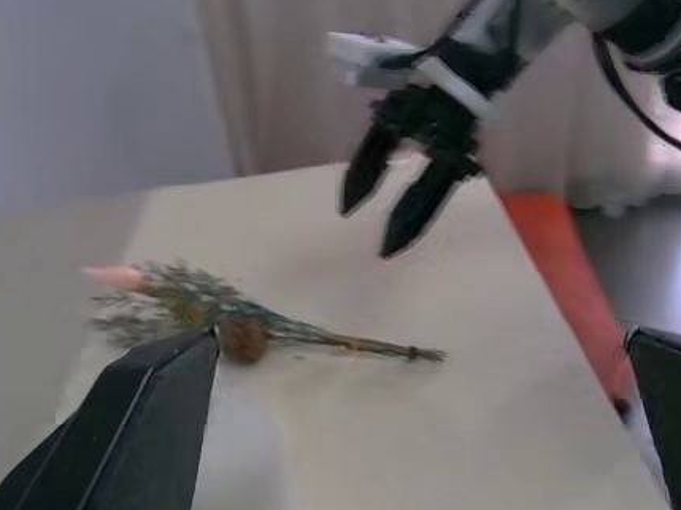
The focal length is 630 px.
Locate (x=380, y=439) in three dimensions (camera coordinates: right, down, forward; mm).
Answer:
(25, 118, 393)

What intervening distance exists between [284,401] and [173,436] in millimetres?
362

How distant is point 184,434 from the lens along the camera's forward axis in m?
0.086

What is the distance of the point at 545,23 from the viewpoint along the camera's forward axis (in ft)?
1.351

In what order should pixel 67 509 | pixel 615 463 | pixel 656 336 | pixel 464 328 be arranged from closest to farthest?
1. pixel 67 509
2. pixel 656 336
3. pixel 615 463
4. pixel 464 328

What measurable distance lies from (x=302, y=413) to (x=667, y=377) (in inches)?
13.91

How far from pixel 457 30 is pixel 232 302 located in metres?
0.255

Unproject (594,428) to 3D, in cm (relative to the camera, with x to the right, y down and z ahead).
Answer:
(15.7, 10.7, 37.4)

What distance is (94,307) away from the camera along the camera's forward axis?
0.561 metres

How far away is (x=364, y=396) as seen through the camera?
0.426 meters

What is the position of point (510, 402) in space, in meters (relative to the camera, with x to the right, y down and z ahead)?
(0.112, 0.097, 0.402)

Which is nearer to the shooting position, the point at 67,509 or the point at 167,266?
the point at 67,509

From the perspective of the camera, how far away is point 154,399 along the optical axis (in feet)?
0.244

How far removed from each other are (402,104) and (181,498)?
1.302 feet

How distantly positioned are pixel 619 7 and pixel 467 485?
30.8 cm

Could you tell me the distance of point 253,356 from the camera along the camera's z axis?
0.469 meters

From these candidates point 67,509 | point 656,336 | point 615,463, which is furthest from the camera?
point 615,463

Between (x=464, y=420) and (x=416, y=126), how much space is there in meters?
0.205

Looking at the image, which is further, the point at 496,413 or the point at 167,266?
the point at 167,266

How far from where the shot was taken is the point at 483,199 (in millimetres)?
620

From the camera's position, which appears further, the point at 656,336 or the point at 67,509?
the point at 656,336

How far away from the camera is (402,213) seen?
46.7cm

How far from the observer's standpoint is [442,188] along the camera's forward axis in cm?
45.6
